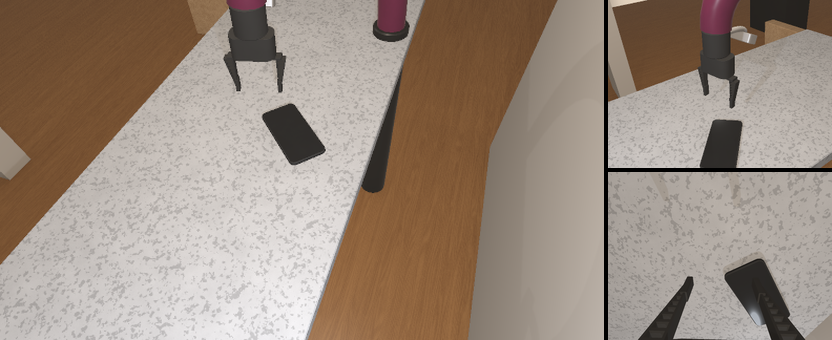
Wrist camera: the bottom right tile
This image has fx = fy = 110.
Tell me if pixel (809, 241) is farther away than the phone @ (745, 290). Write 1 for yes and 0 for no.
0

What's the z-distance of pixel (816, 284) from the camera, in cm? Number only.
21.0

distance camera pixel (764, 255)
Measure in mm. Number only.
191

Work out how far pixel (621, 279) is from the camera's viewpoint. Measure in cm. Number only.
23.5

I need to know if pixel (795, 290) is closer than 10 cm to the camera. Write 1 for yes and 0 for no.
0

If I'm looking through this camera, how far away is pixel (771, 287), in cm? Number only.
20.9

